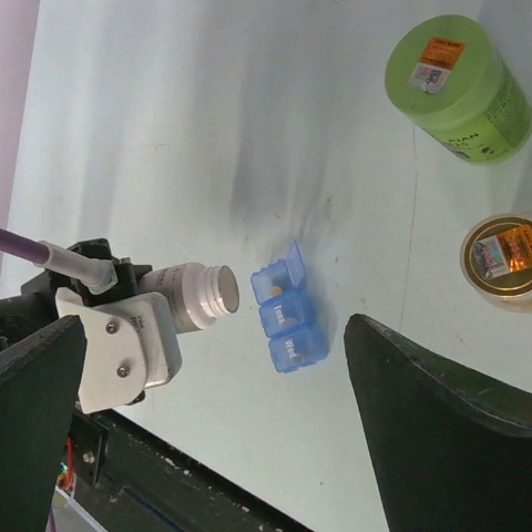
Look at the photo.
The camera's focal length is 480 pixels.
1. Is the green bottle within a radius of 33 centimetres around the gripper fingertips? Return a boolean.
True
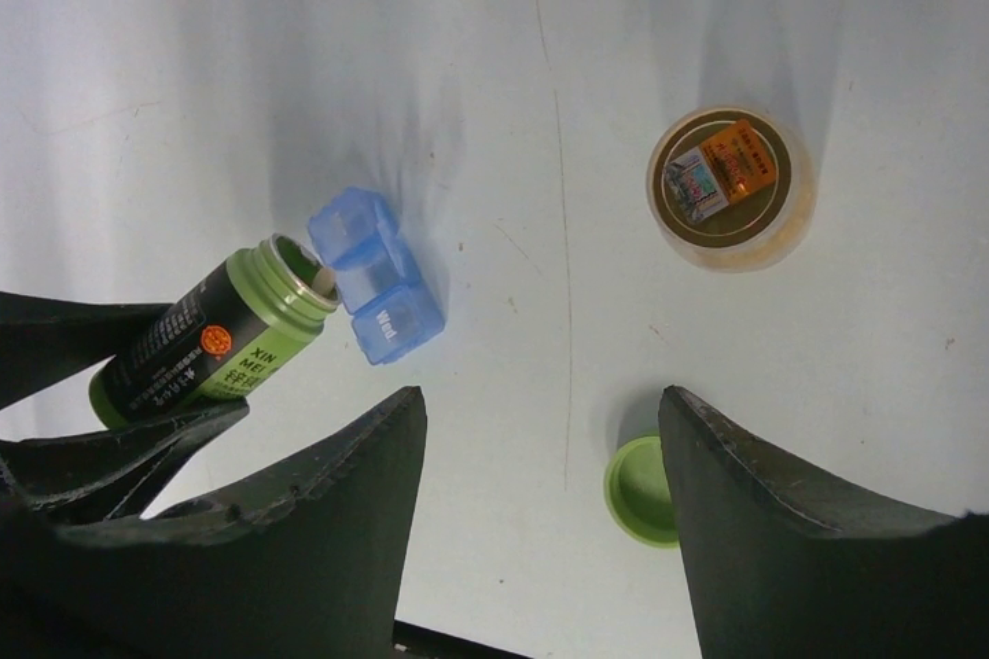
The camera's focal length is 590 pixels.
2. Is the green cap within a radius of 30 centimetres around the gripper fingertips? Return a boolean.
True
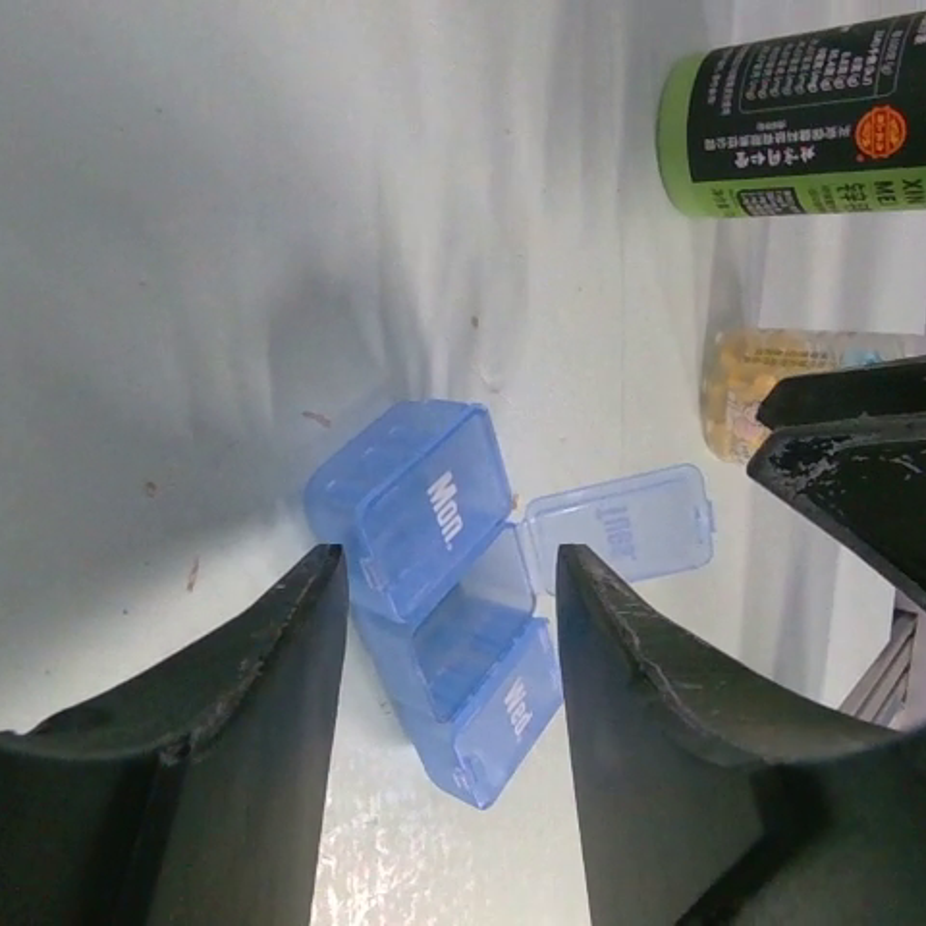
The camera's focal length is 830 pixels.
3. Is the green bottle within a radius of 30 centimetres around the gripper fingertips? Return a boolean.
True
